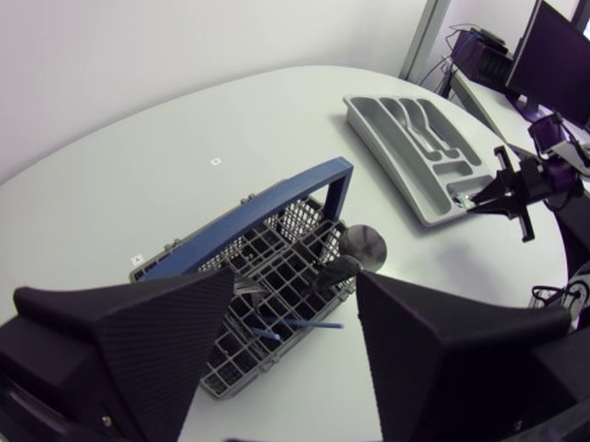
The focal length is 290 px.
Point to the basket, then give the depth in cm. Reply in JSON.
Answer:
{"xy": [280, 265], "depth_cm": 28.4}

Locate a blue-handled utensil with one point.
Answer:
[323,324]

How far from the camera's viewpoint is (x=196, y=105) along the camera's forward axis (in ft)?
2.038

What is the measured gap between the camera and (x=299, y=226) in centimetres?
31.9

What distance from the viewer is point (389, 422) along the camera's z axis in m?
0.063

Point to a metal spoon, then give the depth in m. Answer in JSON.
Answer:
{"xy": [363, 242], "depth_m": 0.228}

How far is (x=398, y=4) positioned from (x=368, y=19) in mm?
197

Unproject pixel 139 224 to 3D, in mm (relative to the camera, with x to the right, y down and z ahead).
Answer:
(-250, 10, 420)

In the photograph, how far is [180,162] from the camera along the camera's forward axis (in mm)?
509

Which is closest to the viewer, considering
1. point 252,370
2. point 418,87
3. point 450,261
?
point 252,370

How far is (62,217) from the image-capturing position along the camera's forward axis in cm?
39.7

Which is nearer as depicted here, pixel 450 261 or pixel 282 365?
pixel 282 365

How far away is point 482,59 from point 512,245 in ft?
3.261

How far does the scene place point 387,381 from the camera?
67 mm

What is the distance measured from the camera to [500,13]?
120.3 cm

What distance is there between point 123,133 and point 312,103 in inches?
18.06

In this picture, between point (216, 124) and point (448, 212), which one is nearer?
point (448, 212)

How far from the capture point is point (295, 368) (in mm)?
333

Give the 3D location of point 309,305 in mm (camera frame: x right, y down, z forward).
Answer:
(13, 80, 265)

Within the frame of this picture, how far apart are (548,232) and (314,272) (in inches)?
26.96
